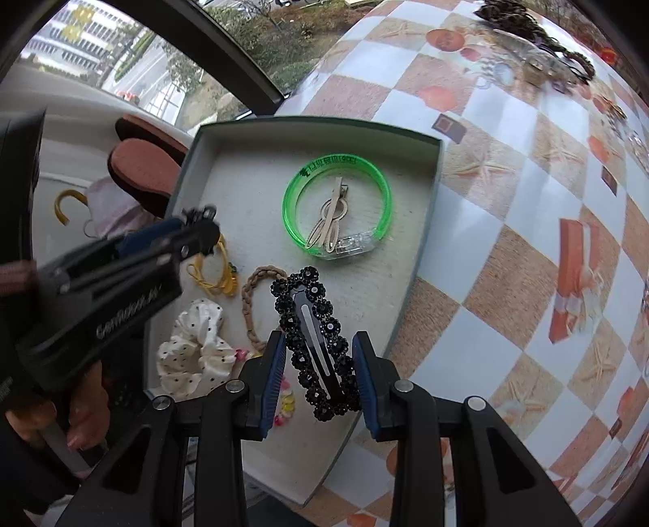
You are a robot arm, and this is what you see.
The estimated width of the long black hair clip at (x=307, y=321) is 2.5 cm.
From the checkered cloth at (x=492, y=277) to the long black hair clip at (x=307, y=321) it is 12.6 cm.
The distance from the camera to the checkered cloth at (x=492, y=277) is 13.9 cm.
